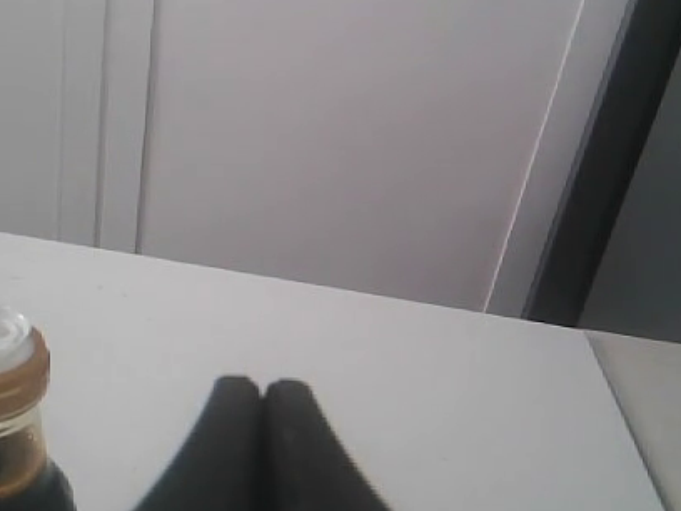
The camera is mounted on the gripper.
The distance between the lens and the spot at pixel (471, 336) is 73.5 cm.
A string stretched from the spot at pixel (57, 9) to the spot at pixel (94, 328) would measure 56.6 cm.
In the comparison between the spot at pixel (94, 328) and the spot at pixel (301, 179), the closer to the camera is the spot at pixel (94, 328).
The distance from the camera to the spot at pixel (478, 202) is 113.9 cm.
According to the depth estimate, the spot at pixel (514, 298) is 120.2 cm from the camera.
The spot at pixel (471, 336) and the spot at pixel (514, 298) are 48.5 cm apart.
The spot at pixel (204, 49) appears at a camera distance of 105.7 cm.
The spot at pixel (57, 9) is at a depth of 103.4 cm.
